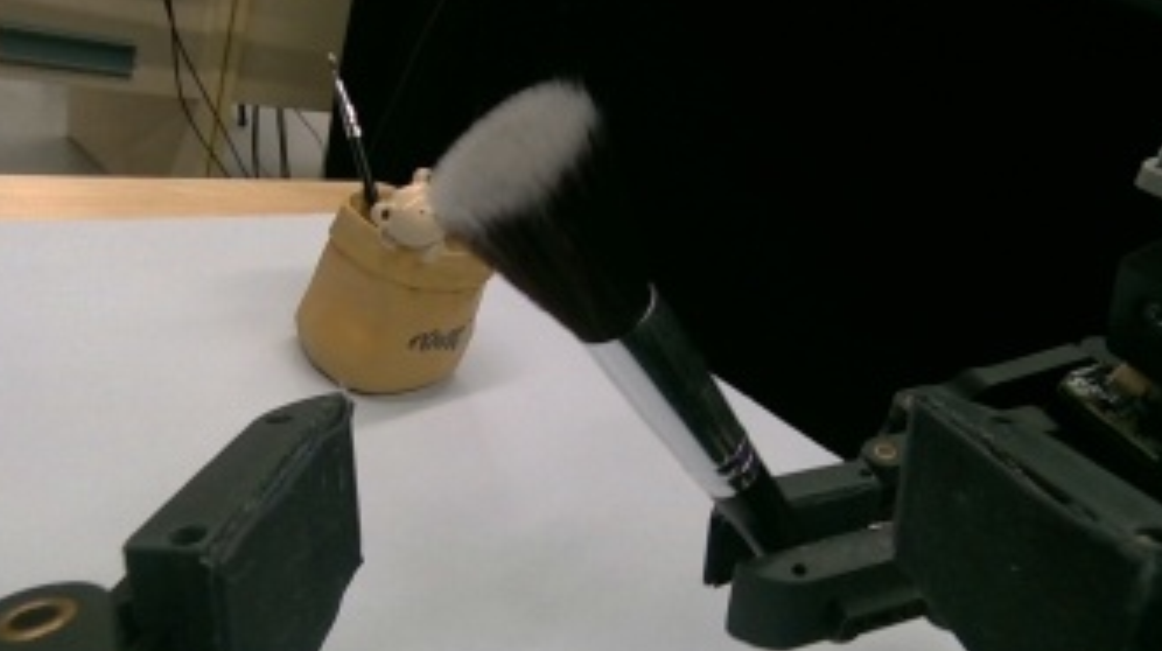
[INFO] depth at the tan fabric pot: 0.338 m
